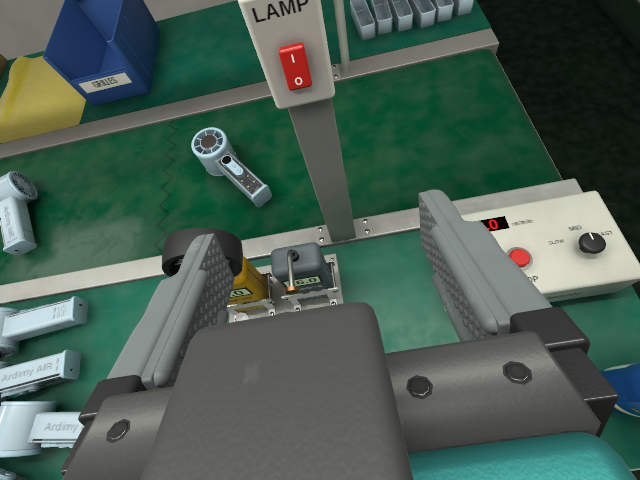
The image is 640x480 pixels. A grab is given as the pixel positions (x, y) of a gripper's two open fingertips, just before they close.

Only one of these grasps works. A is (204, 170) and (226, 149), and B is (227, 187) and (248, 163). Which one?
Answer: B

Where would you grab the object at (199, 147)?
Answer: [[221, 179], [243, 158]]

